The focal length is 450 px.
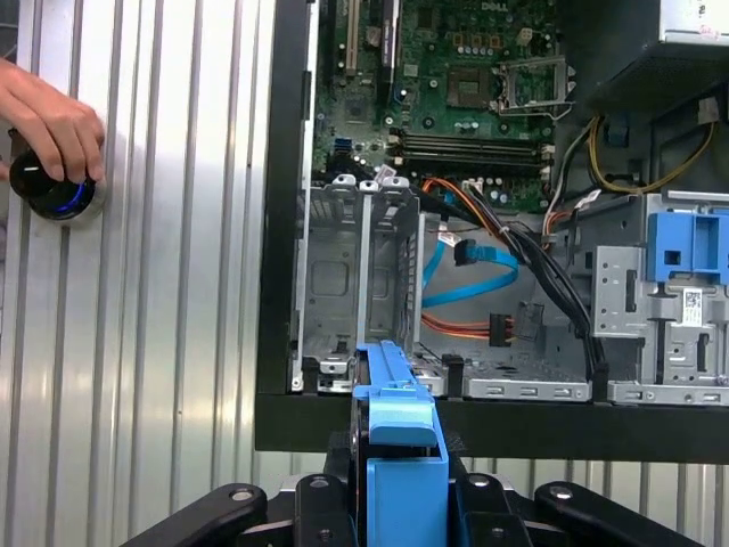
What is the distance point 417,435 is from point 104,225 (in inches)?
17.25

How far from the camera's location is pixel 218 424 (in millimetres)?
445

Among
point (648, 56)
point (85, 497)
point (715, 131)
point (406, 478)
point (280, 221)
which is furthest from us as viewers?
point (85, 497)

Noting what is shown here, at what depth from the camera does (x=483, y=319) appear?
41.4 cm

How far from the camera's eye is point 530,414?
0.285m

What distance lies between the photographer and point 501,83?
44.0 centimetres

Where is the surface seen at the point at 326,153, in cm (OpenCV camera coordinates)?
(-3.4, -12.1, 43.6)

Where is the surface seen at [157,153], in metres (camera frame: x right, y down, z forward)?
(-0.205, -0.126, 0.452)

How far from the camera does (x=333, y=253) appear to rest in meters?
0.449

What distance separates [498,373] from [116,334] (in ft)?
1.188

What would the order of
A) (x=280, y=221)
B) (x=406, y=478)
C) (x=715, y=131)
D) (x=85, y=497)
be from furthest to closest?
1. (x=85, y=497)
2. (x=715, y=131)
3. (x=280, y=221)
4. (x=406, y=478)

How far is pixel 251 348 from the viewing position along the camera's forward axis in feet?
1.471

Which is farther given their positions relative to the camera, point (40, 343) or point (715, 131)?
point (40, 343)

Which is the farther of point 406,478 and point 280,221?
point 280,221

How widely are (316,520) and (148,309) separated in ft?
1.335

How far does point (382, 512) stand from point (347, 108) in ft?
1.292

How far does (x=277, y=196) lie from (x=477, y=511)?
21.9 cm

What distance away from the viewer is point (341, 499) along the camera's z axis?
10.4 centimetres

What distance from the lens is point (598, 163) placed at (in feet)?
1.493

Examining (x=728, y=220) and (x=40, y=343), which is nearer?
(x=728, y=220)

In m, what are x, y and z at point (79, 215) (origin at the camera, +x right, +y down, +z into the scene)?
(-0.274, -0.061, 0.435)

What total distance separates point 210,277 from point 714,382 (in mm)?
422

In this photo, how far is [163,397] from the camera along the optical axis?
0.444 m
